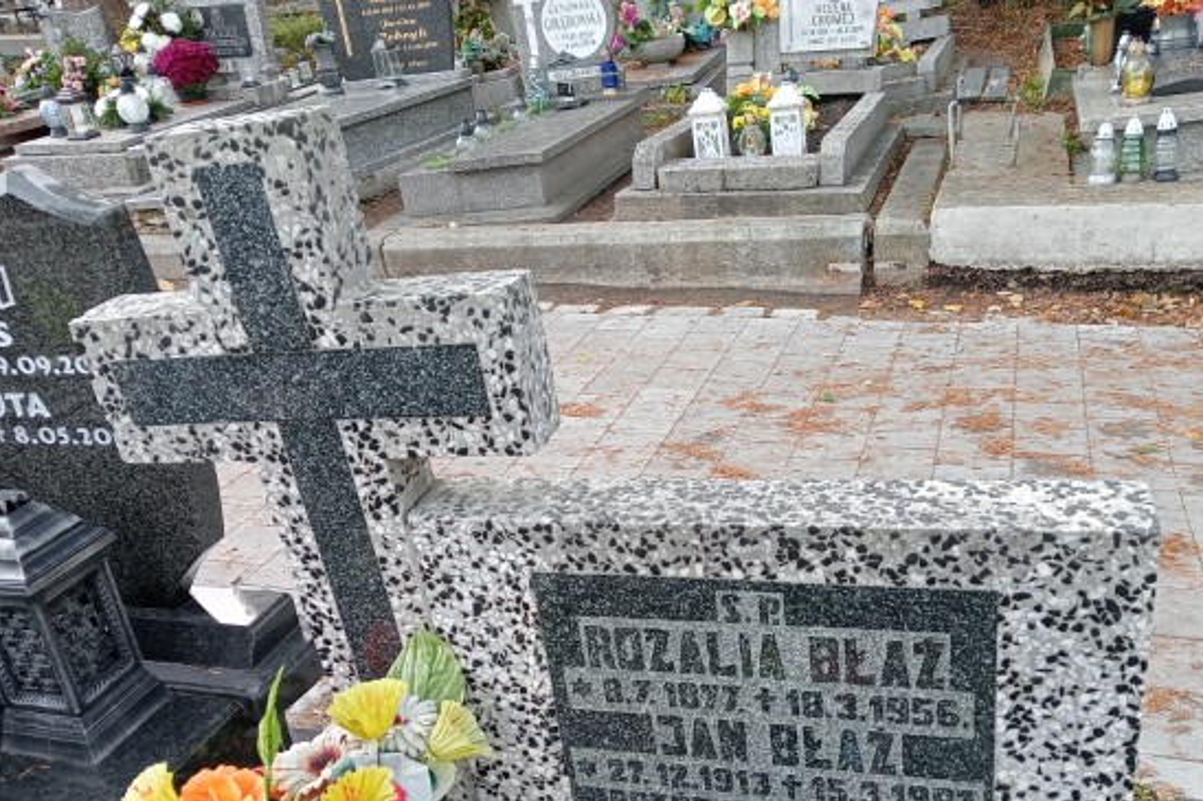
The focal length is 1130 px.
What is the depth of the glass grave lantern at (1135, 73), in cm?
515.0
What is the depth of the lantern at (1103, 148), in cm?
480.0
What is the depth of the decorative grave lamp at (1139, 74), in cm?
515.0
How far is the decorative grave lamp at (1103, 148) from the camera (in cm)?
480.0
